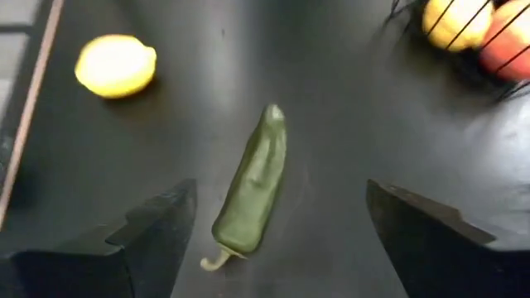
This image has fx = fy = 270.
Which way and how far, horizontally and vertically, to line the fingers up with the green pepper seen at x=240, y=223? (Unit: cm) Move 3 cm left and 6 cm down to align with the green pepper.
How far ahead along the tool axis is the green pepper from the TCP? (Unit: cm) 7 cm in the pointing direction.
